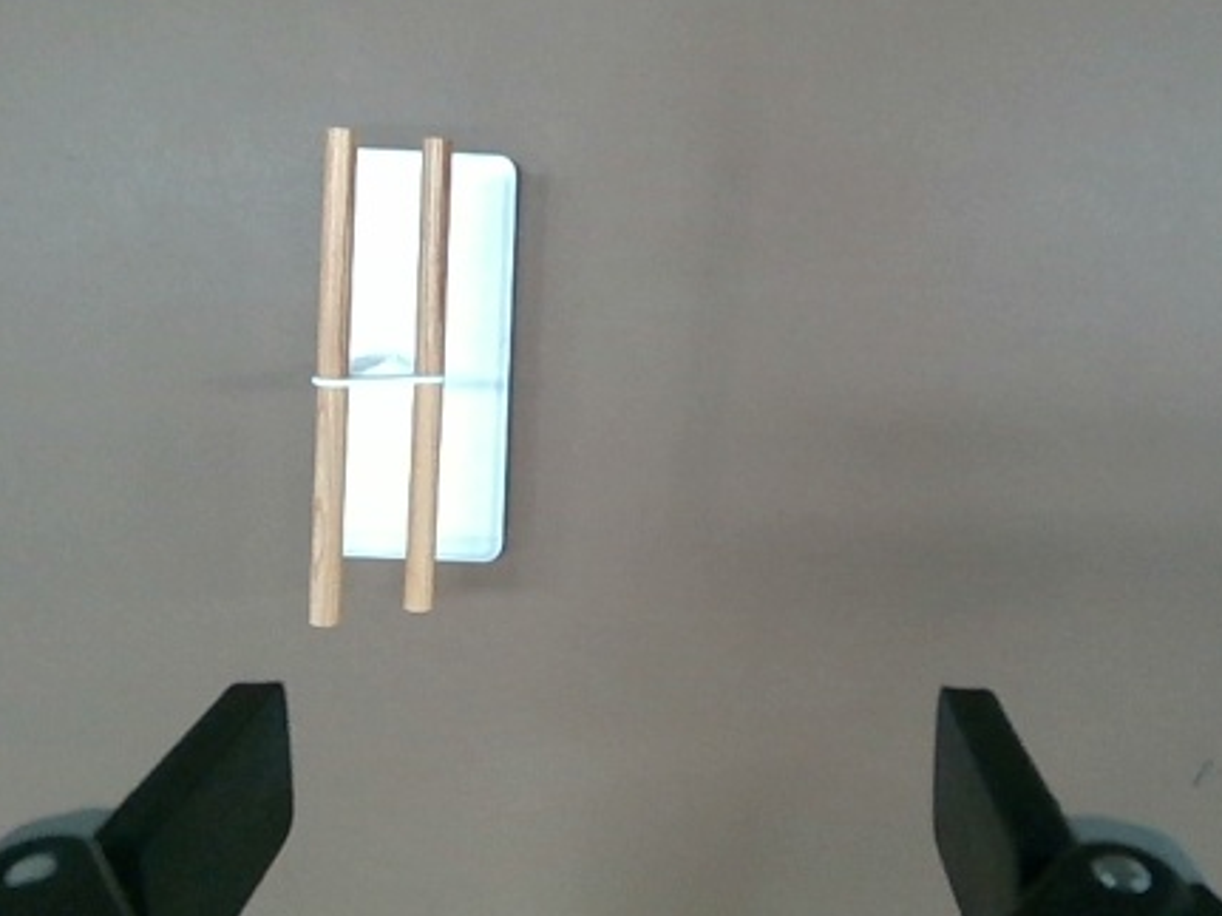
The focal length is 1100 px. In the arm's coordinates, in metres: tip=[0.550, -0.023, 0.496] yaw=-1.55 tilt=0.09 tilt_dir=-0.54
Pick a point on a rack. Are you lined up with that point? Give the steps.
Rack: at (423, 367)
Spot straight below the gripper: (626, 431)
Gap right in the picture ≈ -0.099 m
Gap up in the picture ≈ 0.045 m
Picture right, in the arm's axes = (cos(yaw), sin(yaw)) = (cos(-1.55), sin(-1.55)) = (0.021, -1.000)
Picture up, in the arm's axes = (-sin(yaw), cos(yaw)) = (1.000, 0.021)
Move = gap right × picture right + gap up × picture up = -0.099 × (0.021, -1.000) + 0.045 × (1.000, 0.021) = (0.043, 0.100) m
Goal = tip + move = (0.550, -0.023) + (0.043, 0.100) = (0.593, 0.077) m
Distance to move = √(0.043² + 0.100²) = 0.109 m
Lined up (within 0.02 m)? 0.109 ≥ 0.02, so no
